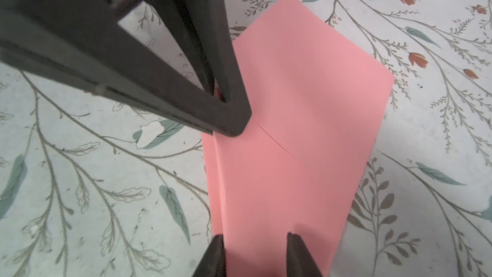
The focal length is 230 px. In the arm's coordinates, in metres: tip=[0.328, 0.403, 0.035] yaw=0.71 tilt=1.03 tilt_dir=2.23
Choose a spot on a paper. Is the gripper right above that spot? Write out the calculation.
Paper: pixel (304, 116)
Where the gripper would land: (255, 248)
Gap right in the picture ≈ 0.029 m
Gap up in the picture ≈ 0.063 m
Picture right, in the arm's axes = (cos(yaw), sin(yaw)) = (cos(0.71), sin(0.71)) = (0.758, 0.652)
Picture up, in the arm's axes = (-sin(yaw), cos(yaw)) = (-0.652, 0.758)
Move = gap right × picture right + gap up × picture up = 0.029 × (0.758, 0.652) + 0.063 × (-0.652, 0.758) = (-0.019, 0.067) m
Goal = tip + move = (0.328, 0.403) + (-0.019, 0.067) = (0.309, 0.470) m
Length of the move = √((-0.019)² + 0.067²) = 0.070 m
Lined up (within 0.02 m)? 0.070 ≥ 0.02, so no
